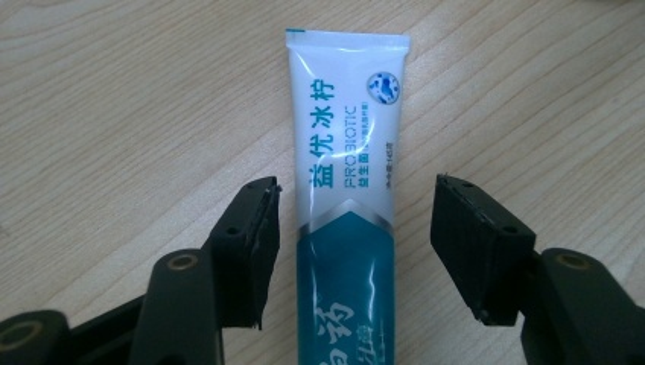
**how far away is the spot at pixel x=524, y=35 from the camera in this shot
Report lengths in mm. No need to be exact. Answer in JSON.**
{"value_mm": 129}

**The spot at pixel x=524, y=35 to the spot at pixel x=195, y=225, how far? Report lengths in mm. No need to be exact. Answer in JSON.**
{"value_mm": 152}

**So how far away from us is the spot at pixel x=508, y=157 in this picture? Report lengths in mm. No need to be exact. Answer in JSON.**
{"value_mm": 129}

